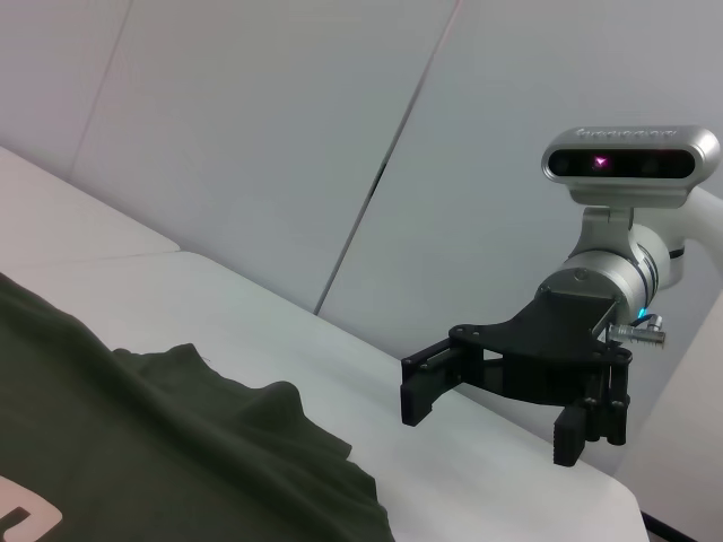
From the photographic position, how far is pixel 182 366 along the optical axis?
0.557 meters

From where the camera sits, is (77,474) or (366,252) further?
(366,252)

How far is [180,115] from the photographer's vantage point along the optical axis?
889mm

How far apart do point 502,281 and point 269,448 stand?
437 millimetres

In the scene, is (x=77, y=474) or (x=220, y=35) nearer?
(x=77, y=474)

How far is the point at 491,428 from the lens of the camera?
760 mm

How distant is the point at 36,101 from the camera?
0.930 metres

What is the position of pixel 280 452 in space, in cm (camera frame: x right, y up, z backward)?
(-5.0, -12.2, -47.6)

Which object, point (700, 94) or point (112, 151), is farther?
point (112, 151)

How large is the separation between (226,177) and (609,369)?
0.626 meters

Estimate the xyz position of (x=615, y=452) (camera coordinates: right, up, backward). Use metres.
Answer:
(0.304, -0.205, -0.806)

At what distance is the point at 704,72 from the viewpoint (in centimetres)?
75.5

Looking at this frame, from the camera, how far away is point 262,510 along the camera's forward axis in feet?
1.323

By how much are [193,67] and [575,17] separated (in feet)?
1.514

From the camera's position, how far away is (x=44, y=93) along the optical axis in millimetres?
926

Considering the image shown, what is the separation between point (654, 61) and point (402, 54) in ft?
0.916

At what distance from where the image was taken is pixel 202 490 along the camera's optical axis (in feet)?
1.305

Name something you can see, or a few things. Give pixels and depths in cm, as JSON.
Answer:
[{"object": "shirt", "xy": [170, 451], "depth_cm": 42.1}]
